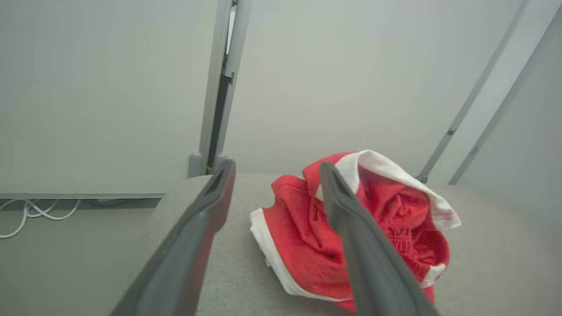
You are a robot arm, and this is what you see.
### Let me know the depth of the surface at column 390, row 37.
68.9 centimetres from the camera.

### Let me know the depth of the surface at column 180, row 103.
58.8 centimetres from the camera.

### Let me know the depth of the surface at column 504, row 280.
30.5 centimetres from the camera.

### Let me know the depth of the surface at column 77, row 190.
60.3 centimetres from the camera.

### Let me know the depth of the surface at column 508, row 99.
87.6 centimetres from the camera.

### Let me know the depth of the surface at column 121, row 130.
56.9 centimetres from the camera.

